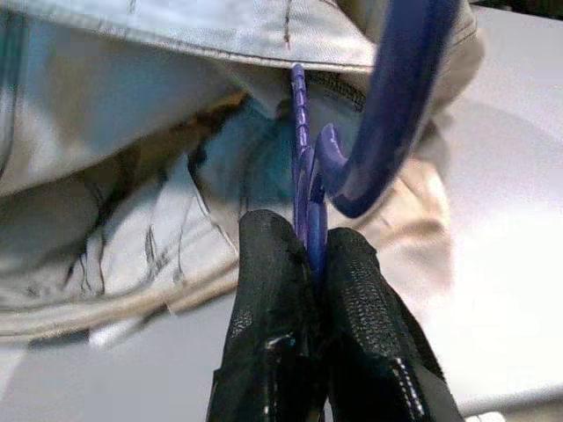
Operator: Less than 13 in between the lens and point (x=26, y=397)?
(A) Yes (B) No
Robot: (A) Yes
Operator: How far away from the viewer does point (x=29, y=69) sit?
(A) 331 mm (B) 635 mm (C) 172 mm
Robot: (C) 172 mm
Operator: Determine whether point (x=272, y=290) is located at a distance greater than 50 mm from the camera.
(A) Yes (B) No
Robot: (A) Yes
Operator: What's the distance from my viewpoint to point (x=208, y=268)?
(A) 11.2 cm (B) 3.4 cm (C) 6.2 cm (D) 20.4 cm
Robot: (D) 20.4 cm
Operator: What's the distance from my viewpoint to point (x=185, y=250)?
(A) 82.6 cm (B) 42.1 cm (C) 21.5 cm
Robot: (C) 21.5 cm
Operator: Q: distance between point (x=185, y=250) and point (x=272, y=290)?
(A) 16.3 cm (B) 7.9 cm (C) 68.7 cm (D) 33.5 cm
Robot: (A) 16.3 cm
